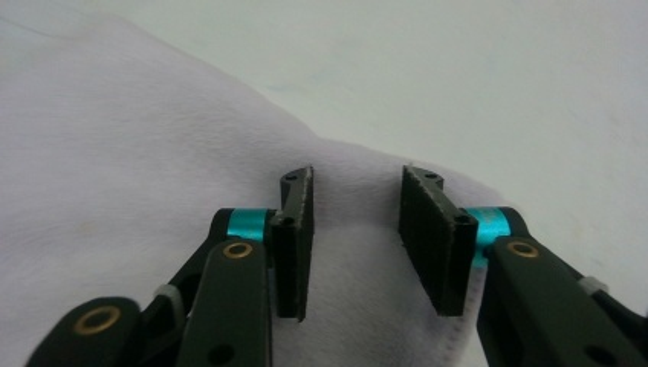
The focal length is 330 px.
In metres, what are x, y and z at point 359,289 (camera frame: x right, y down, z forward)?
(0.013, 0.039, 0.123)

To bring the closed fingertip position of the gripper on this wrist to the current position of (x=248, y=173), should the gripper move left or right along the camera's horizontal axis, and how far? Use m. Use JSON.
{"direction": "left", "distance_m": 0.040}

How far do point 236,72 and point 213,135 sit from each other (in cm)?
4.8

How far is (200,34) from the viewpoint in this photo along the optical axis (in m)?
0.19

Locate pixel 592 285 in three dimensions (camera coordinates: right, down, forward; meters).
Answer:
(0.052, 0.020, 0.064)

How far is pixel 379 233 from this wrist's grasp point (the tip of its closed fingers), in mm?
16

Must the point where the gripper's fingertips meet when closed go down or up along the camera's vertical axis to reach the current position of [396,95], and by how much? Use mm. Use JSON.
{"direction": "up", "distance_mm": 50}

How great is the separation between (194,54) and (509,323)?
0.19 metres

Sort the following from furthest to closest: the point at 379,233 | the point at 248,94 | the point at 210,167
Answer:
the point at 248,94, the point at 210,167, the point at 379,233

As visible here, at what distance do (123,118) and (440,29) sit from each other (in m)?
0.18

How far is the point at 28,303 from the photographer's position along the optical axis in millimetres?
100

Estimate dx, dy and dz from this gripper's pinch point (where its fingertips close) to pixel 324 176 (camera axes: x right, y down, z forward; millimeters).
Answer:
(-8, -9, 14)

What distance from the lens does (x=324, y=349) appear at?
11.3 centimetres

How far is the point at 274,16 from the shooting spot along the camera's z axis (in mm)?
195

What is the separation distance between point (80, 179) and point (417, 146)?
0.14 meters

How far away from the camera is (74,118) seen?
160 mm

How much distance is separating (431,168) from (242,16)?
0.465 feet

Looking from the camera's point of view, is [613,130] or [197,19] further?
[197,19]

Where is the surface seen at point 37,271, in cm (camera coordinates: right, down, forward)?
(-9.3, 2.9, 10.7)

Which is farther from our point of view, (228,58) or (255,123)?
(228,58)

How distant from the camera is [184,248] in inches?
4.55

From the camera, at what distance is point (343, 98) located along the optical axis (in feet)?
0.54

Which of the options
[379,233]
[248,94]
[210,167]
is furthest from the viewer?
[248,94]

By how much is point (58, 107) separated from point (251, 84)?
0.10m

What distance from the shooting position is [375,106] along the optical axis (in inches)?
6.41

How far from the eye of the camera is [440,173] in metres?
0.14
